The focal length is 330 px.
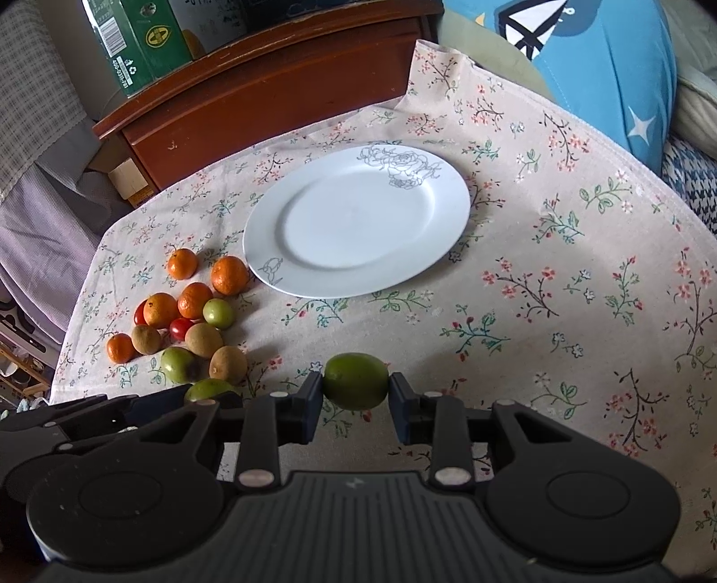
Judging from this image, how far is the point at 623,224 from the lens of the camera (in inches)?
6.86

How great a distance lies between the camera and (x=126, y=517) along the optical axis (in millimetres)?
37

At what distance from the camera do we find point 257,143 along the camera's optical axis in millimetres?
420

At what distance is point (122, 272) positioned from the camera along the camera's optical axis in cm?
35.9

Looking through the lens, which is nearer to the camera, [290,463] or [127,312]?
[290,463]

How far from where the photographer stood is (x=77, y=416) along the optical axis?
0.429 feet

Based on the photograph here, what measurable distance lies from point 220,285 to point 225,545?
246 millimetres

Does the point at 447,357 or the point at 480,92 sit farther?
the point at 480,92

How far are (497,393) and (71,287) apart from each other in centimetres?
77.4

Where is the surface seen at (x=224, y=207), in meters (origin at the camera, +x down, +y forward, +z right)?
(-0.112, 0.368, -0.155)

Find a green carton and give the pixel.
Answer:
[138, 40]

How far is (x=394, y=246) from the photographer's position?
0.26 meters

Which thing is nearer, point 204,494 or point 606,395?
point 204,494

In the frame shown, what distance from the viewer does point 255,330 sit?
0.25 metres

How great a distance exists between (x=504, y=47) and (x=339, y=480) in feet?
1.11

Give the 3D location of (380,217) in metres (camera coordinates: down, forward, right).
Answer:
(-0.072, 0.282, 0.023)

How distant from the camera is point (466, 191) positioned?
0.26 metres

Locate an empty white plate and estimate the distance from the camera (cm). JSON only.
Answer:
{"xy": [356, 220], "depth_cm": 28.8}

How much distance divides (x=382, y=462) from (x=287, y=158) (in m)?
0.35
